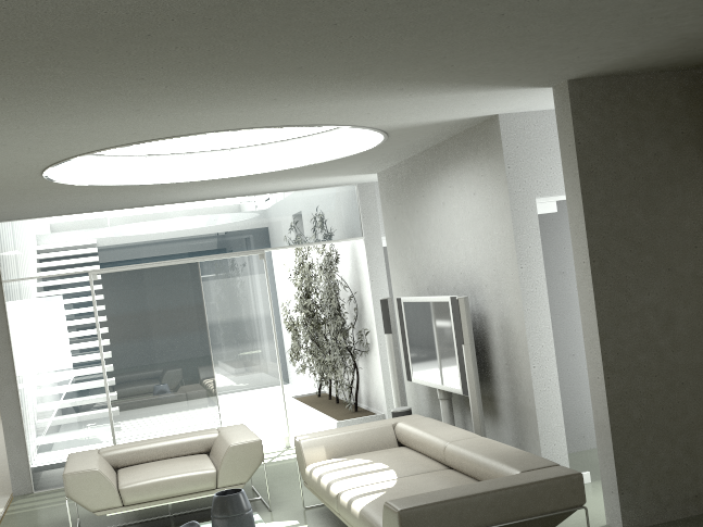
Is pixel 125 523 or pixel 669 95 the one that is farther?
pixel 125 523

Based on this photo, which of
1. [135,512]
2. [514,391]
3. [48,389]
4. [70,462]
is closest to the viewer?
[514,391]

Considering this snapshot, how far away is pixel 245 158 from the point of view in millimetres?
8309

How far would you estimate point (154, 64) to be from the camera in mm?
4032

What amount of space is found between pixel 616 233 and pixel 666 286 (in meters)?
0.46

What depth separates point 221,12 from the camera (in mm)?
3402

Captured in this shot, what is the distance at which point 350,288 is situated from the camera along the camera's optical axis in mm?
11402

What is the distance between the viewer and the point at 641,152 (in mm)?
5756

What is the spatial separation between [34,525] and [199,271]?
3069mm

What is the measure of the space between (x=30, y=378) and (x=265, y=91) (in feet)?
19.2

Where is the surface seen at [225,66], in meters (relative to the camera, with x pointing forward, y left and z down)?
(4.23, 0.54, -0.85)

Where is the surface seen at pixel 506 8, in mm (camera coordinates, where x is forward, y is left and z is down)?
(3823, -613, -1004)

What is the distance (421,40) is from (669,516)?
334cm

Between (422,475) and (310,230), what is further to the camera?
(310,230)

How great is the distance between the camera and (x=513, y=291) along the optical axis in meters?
6.78

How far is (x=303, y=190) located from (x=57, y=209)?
2560 mm

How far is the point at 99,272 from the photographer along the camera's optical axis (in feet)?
32.1

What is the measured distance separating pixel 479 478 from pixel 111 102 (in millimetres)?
2911

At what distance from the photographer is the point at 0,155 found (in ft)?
19.0

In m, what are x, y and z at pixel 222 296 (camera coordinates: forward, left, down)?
(10.09, 1.34, 0.34)

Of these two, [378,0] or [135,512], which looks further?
[135,512]

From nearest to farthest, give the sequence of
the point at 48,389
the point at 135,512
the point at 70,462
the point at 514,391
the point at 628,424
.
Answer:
the point at 628,424 < the point at 514,391 < the point at 70,462 < the point at 135,512 < the point at 48,389

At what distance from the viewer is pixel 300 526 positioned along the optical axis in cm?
683
